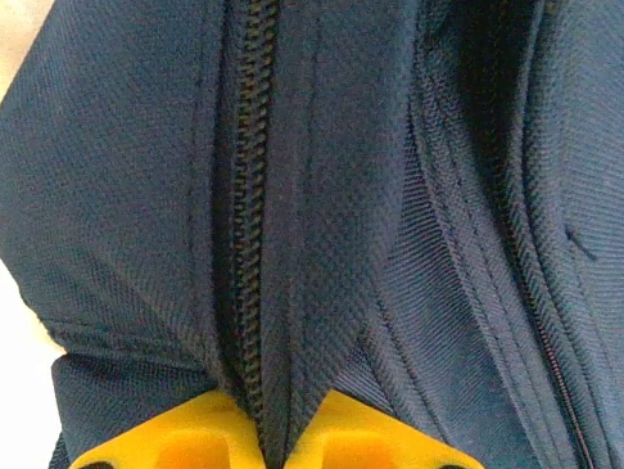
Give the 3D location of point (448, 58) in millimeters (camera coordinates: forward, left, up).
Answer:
(102, -27, 35)

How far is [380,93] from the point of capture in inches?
2.56

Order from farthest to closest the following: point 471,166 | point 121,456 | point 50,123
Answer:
point 471,166
point 50,123
point 121,456

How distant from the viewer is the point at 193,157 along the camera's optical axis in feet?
0.241

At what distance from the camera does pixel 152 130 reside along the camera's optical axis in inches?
2.99

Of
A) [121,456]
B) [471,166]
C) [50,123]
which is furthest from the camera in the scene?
[471,166]

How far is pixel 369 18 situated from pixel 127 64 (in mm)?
38

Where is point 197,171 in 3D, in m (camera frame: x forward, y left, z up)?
(0.073, 0.017, 0.009)

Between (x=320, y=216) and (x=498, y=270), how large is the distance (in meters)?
0.065

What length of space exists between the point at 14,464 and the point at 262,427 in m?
0.165

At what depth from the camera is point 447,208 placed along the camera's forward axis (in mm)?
109

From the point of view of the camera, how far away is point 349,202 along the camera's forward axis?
0.066 meters

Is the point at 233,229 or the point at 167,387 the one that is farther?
the point at 167,387

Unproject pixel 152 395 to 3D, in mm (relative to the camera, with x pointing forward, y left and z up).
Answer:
(96, 31, -31)

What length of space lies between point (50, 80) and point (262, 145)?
0.044 m

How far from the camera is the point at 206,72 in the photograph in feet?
0.233

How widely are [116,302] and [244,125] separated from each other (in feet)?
0.148

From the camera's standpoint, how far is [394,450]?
0.069m

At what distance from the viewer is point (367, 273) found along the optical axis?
0.217 feet

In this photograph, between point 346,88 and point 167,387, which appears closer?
point 346,88

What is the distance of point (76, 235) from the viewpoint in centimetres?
8.6

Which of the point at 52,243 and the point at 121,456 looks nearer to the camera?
the point at 121,456
